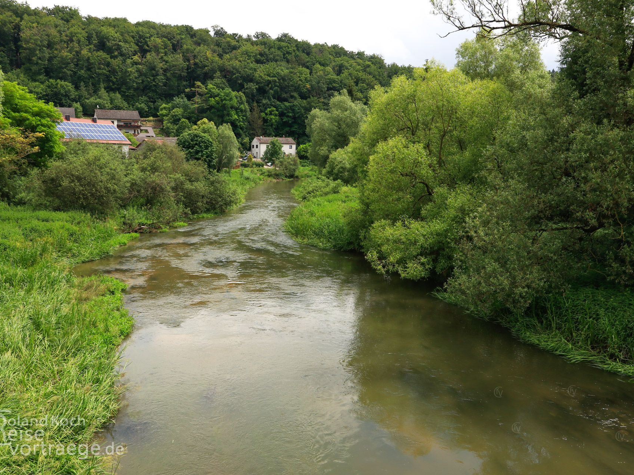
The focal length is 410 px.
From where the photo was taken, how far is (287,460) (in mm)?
7471

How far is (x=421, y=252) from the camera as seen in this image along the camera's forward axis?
689 inches

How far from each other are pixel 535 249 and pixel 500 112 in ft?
26.1

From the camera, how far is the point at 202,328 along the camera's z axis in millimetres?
13132

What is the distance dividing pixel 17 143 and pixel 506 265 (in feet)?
86.3

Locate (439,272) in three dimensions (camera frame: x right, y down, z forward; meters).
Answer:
(5.15, 1.50, 17.36)

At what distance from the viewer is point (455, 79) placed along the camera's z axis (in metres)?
19.7

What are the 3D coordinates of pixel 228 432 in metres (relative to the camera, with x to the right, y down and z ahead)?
(-1.79, 3.92, 8.14)

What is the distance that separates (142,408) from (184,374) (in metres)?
1.58

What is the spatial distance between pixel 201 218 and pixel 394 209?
19705mm

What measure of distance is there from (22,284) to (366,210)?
51.9ft

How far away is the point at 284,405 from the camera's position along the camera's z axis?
9.17m

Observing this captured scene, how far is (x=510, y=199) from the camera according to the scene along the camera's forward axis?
1259 centimetres

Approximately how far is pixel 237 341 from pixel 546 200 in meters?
10.0

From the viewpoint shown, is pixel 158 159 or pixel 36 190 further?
pixel 158 159

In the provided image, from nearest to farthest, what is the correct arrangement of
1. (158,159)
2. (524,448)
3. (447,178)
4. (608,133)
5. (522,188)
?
(524,448)
(608,133)
(522,188)
(447,178)
(158,159)

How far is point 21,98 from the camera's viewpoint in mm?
27036

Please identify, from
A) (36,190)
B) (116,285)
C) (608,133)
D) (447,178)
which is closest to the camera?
(608,133)

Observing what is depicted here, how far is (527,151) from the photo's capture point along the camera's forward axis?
12567 millimetres

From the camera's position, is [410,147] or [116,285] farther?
[410,147]

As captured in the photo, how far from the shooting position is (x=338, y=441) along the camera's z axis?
8.09m

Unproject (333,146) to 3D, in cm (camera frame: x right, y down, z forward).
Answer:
(214, -1179, 5299)

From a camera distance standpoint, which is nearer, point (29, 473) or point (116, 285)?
point (29, 473)
